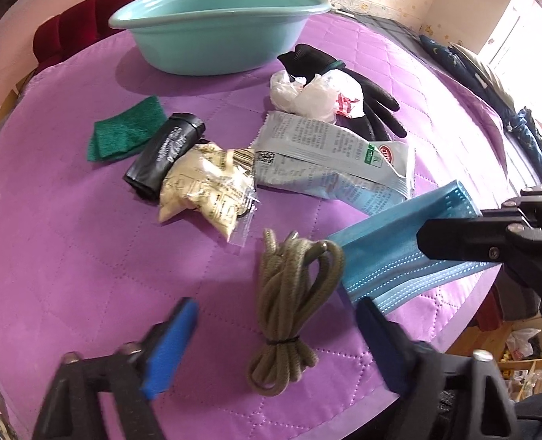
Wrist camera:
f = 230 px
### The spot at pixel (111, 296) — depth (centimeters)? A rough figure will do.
13 centimeters

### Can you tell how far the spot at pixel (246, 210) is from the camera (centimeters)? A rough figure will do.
14 centimeters

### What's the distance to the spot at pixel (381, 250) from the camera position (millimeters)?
110 millimeters

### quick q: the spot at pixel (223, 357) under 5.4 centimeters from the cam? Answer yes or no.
No

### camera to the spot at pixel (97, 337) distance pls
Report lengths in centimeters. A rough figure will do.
11 centimeters

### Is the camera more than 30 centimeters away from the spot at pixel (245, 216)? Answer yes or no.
No

